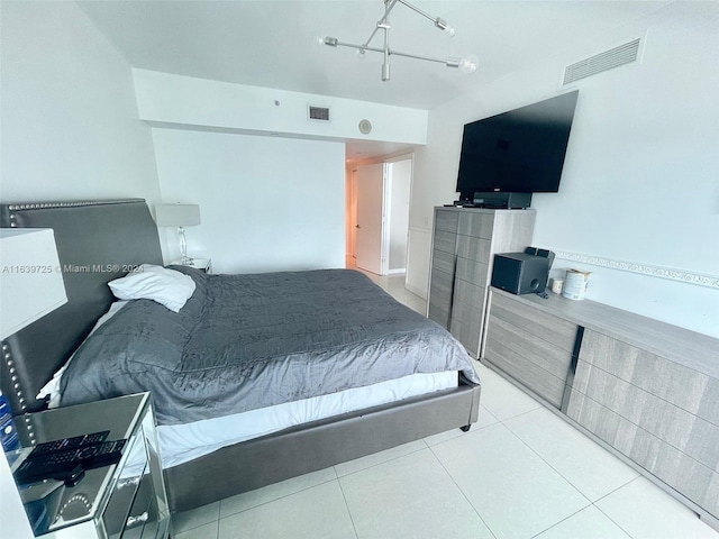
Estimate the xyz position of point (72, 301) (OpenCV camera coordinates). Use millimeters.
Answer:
(-1282, 143, 1285)

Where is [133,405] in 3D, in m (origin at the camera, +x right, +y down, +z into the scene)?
(-0.85, 0.51, 1.08)

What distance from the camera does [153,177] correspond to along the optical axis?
9.83ft

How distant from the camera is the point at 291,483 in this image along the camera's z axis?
60.1 inches

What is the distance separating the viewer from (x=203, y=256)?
3479 millimetres

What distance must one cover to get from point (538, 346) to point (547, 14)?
7.22ft

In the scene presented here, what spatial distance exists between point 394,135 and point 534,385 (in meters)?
3.17

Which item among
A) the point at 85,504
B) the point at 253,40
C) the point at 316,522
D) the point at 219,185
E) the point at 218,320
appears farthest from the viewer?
the point at 219,185

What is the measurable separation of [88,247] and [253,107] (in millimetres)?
2268

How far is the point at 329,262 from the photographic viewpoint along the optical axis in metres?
4.08

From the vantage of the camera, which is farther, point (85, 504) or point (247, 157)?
point (247, 157)

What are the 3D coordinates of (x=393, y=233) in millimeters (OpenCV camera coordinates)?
(638, -680, 5359)

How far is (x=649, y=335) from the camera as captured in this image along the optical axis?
163cm

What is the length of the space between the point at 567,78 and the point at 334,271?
254 centimetres

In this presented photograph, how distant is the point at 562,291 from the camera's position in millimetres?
2301

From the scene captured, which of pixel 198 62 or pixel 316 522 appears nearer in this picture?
pixel 316 522

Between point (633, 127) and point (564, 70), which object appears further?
point (564, 70)

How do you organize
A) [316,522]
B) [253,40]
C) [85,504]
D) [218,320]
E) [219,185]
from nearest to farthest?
1. [85,504]
2. [316,522]
3. [218,320]
4. [253,40]
5. [219,185]

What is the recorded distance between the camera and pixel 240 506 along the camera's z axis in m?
1.41

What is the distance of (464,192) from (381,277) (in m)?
2.56

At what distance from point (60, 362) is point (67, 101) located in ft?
4.82

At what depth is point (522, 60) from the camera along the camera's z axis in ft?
7.89

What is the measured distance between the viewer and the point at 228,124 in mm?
2998
